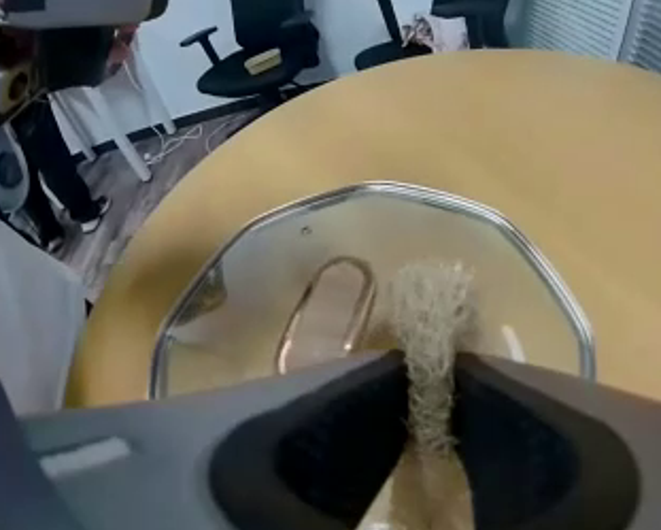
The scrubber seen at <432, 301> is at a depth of 4.3 inches.
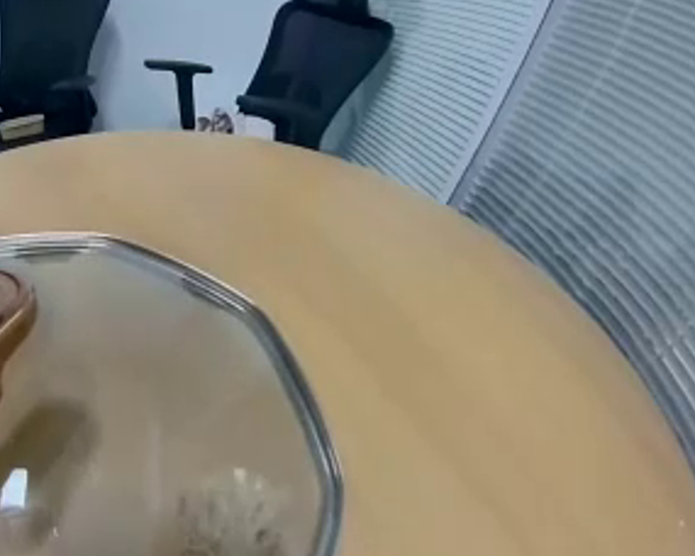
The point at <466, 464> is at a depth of 8.4 inches.
